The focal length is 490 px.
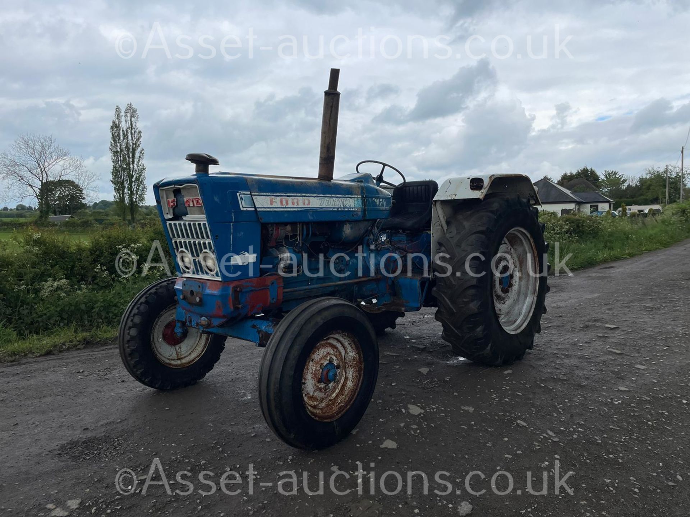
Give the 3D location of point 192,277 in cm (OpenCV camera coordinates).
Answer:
(-102, 13, 328)

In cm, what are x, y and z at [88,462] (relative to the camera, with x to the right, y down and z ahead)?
(-146, 117, 281)

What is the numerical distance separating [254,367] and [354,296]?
1.20 m

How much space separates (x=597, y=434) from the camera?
2.99m

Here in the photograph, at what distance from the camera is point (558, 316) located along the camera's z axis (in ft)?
19.6

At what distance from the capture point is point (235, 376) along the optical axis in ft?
13.7

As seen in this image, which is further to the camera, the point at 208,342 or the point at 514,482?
the point at 208,342

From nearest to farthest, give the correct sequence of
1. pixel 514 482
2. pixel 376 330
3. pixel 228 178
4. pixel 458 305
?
pixel 514 482, pixel 228 178, pixel 458 305, pixel 376 330

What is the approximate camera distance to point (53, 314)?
19.2 feet

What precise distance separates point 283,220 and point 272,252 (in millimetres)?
245

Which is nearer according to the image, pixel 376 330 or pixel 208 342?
pixel 208 342

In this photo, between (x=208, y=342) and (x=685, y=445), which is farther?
(x=208, y=342)

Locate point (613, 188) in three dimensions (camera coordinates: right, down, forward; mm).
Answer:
(38255, -9954, 70125)

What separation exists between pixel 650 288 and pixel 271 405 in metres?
7.07

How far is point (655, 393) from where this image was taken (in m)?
3.53

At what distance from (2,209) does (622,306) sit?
27.5m

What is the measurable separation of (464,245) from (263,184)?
1642 millimetres

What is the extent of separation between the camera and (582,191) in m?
61.2

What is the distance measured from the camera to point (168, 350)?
3.81 metres

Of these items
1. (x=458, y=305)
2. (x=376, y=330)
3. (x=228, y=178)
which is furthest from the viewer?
(x=376, y=330)

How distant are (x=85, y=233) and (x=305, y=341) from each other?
681 centimetres

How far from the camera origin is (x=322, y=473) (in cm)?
262

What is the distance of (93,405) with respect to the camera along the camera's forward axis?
366 cm
